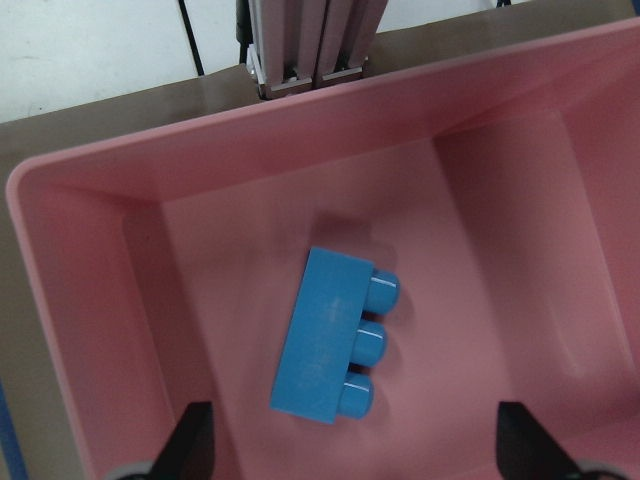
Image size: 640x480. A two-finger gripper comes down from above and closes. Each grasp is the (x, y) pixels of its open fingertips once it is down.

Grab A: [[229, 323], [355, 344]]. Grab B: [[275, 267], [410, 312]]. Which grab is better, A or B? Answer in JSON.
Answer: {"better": "B", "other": "finger_hits_object"}

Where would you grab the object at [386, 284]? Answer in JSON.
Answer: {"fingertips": [[270, 315], [395, 348]]}

